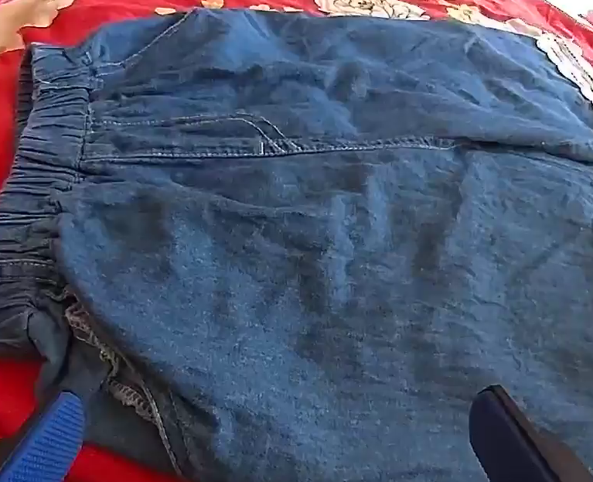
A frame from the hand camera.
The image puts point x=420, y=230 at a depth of 21.7 cm.
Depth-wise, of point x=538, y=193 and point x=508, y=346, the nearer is point x=508, y=346.
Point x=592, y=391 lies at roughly 18.2 cm from the camera.
